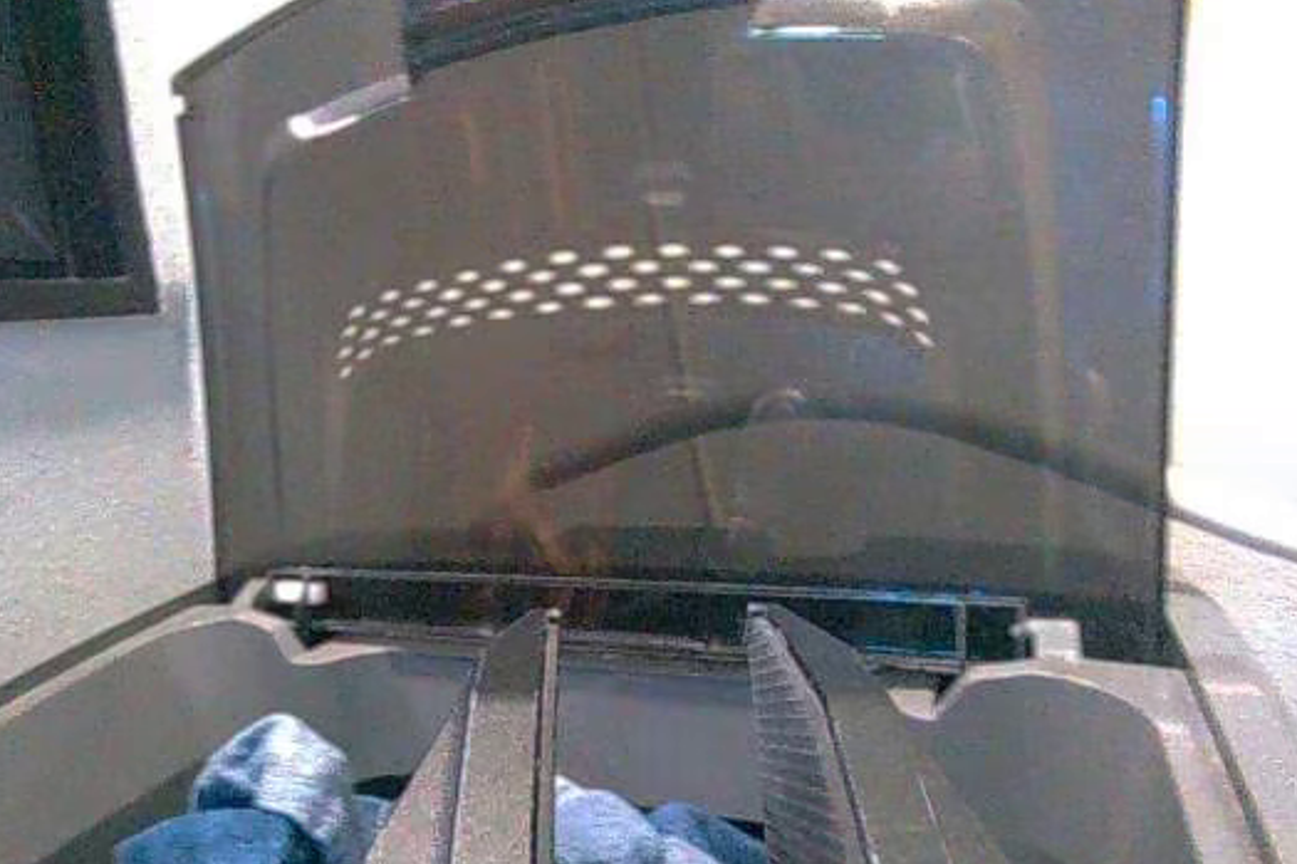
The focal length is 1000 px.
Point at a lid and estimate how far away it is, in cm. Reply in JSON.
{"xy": [662, 251], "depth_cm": 40.7}
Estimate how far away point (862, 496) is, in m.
0.382
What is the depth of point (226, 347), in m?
0.503
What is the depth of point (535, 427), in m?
0.445
